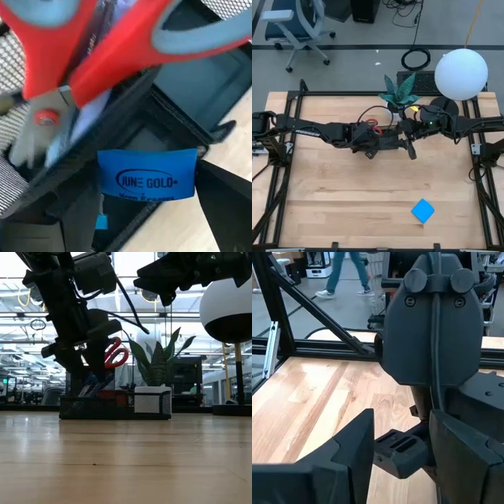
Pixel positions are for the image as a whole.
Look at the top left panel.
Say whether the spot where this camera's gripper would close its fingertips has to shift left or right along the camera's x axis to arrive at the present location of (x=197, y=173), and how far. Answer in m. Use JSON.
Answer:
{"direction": "right", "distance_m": 0.022}

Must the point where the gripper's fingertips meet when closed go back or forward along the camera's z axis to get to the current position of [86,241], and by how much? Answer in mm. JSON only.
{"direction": "back", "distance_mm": 29}

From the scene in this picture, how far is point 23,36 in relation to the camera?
0.068 meters

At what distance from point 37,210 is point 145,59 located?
63 mm

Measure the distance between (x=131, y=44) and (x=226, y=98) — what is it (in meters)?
0.137

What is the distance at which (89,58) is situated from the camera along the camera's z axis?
0.090 metres

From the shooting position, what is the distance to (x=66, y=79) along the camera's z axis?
96 millimetres

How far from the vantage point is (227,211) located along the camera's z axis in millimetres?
77

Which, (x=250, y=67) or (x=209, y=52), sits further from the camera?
(x=250, y=67)

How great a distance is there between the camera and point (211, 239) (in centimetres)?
16.9

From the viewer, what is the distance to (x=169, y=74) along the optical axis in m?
0.191

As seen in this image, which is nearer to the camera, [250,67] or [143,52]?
[143,52]

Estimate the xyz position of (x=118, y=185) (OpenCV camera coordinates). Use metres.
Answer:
(-0.003, 0.026, 0.098)

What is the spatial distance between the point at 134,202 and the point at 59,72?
4.69 inches

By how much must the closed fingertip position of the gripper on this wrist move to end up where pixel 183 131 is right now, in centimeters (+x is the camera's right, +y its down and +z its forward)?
(3.3, -1.6, 6.2)

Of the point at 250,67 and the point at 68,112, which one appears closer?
the point at 68,112

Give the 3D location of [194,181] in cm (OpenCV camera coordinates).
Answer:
(3.0, 2.4, 9.8)

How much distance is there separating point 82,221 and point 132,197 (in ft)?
0.093

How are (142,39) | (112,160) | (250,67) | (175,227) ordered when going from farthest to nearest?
(250,67)
(175,227)
(112,160)
(142,39)

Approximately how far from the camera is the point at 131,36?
7.7 cm

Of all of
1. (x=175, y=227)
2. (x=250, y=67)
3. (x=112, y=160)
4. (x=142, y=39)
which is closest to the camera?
(x=142, y=39)

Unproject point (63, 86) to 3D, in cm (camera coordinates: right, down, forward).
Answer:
(-2.7, -1.7, 9.8)

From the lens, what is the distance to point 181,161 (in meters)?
0.096

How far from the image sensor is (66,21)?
0.067 metres

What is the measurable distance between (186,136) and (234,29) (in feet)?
0.341

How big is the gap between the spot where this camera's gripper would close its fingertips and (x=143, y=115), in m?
0.077

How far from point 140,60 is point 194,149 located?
0.044 meters
